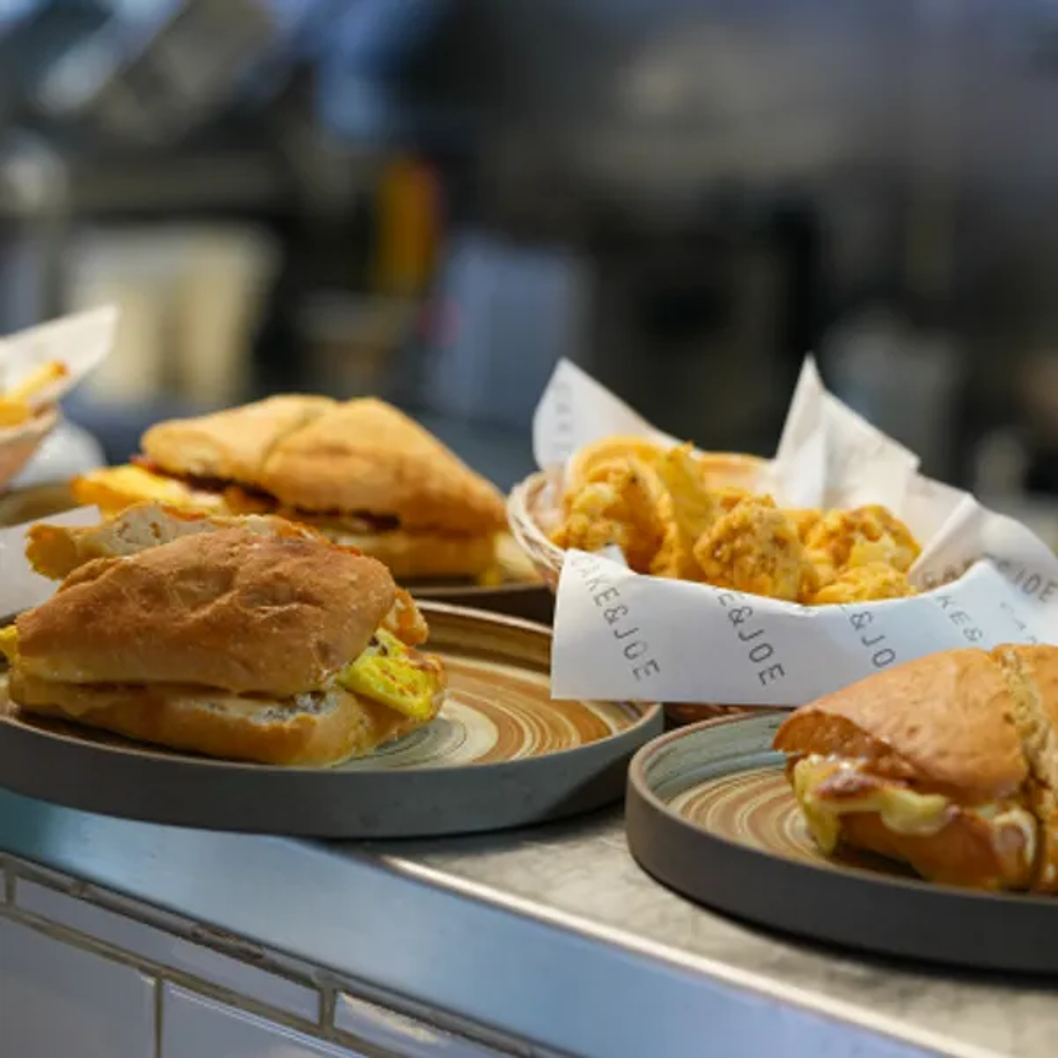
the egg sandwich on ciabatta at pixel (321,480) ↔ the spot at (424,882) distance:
13 inches
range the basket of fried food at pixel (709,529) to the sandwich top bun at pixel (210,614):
8 inches
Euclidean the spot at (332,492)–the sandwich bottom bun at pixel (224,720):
11 inches
